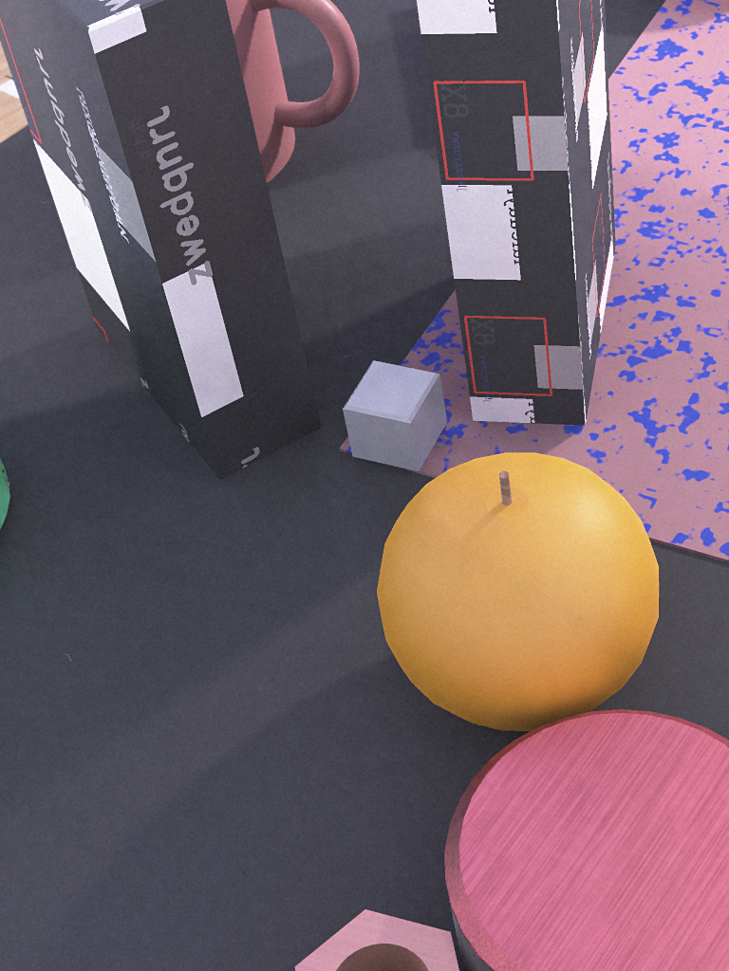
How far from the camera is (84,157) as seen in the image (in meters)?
0.504

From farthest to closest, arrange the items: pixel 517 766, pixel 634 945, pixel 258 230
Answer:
pixel 258 230
pixel 517 766
pixel 634 945

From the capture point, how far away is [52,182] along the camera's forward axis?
56.3cm

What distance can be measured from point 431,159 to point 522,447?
0.554ft

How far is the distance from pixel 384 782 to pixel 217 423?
0.137 meters

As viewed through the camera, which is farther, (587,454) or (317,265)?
(317,265)

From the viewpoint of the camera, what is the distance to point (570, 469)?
44.4 centimetres

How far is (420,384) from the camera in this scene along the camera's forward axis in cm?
53.4

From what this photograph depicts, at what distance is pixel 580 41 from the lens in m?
0.484

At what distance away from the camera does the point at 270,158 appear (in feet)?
2.173

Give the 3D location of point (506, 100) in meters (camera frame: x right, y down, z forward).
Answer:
(0.039, -0.106, 0.459)

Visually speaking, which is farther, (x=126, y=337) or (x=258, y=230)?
(x=126, y=337)

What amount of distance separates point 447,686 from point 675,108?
1.046 feet

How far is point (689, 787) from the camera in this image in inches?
15.96

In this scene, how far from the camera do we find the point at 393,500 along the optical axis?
1.756ft

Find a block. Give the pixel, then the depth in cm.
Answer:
(395, 415), 52.6 cm

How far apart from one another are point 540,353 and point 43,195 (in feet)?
0.840

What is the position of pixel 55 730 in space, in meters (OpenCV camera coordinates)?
(-0.090, 0.072, 0.490)
